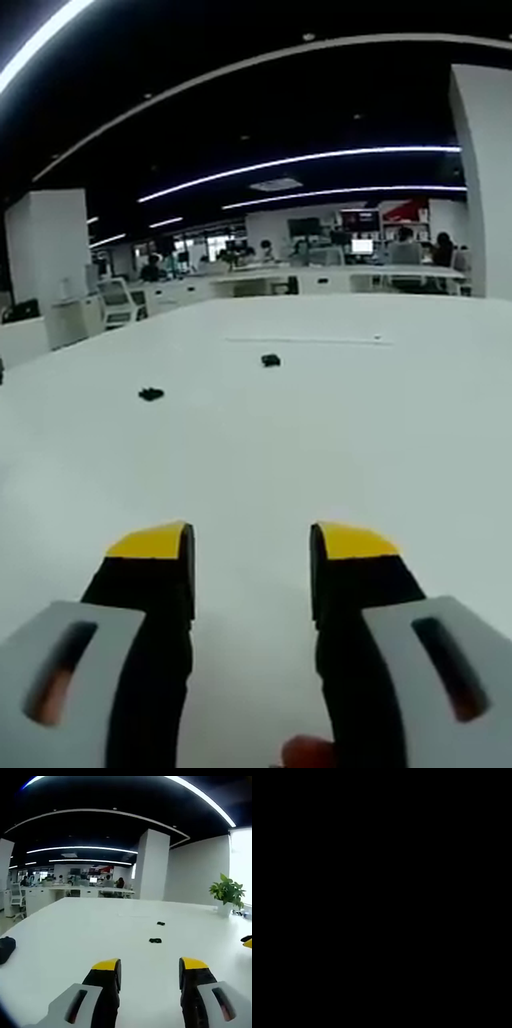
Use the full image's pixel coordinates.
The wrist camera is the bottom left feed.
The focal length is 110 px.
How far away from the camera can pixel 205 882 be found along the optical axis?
7.380 ft

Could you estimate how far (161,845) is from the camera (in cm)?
298.3

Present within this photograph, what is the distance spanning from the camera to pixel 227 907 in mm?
626

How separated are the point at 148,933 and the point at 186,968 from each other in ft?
0.85

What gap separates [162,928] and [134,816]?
2.82m

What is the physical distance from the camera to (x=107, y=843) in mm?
4257

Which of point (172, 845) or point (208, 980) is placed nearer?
point (208, 980)

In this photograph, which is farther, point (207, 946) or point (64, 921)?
point (64, 921)

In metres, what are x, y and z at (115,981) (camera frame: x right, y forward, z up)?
(-0.011, 0.071, -0.061)

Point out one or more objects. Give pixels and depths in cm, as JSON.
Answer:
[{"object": "potted plant", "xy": [227, 892], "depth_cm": 62.9}, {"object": "white square column", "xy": [149, 865], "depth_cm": 301.0}, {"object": "broad white table", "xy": [68, 933], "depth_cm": 26.8}]

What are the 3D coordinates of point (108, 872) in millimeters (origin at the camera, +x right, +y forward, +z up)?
(-901, 5369, 1458)

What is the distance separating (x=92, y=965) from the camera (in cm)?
17.0

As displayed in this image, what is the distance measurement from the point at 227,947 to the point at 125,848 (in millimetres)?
5006

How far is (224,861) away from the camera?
1676 mm

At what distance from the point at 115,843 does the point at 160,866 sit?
92.52 inches

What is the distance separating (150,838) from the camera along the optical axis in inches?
113.33

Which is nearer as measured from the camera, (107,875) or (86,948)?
(86,948)

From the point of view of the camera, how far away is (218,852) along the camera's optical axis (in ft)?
5.94
